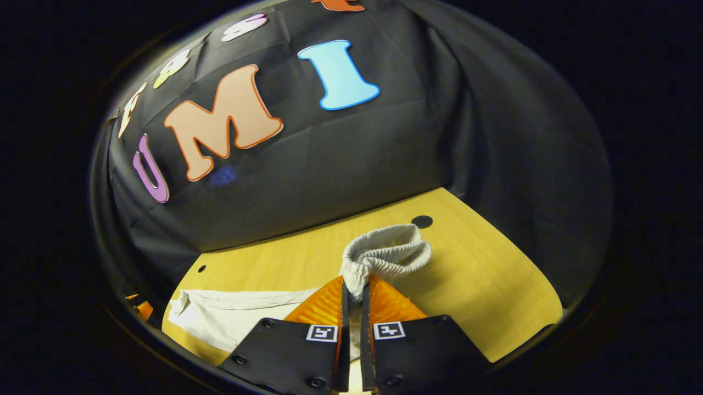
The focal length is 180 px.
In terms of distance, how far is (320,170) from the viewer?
1.554 ft

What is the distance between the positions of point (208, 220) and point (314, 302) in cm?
68.5

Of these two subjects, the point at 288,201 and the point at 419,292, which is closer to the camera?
the point at 419,292

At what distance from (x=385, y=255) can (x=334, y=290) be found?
0.061 meters

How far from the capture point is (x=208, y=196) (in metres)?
0.459

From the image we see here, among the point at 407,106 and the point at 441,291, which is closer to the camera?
the point at 441,291

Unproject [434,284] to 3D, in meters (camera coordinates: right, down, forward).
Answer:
(0.142, 0.161, 0.249)

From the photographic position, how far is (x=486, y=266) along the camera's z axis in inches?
9.08

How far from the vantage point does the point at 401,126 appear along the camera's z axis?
17.32 inches

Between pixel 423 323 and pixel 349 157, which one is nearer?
pixel 423 323

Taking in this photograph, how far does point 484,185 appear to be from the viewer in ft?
1.811

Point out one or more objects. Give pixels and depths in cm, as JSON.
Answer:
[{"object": "gathered waist", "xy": [387, 252], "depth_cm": 15.4}]

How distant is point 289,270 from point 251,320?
18.3 centimetres

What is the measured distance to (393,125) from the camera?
437 millimetres

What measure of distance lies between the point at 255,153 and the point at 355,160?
28.6cm

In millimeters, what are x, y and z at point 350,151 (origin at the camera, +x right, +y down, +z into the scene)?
(-6, -155, 458)

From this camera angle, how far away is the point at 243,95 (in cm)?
33.1

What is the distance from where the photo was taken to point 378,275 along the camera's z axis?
143mm
